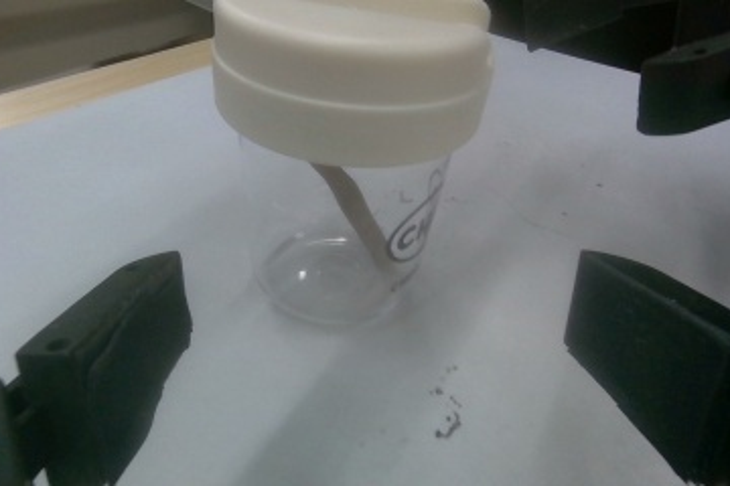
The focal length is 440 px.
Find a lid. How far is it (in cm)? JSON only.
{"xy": [351, 77], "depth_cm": 10.3}
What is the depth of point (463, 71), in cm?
11.4
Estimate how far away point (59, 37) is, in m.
1.26
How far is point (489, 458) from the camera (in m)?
0.15
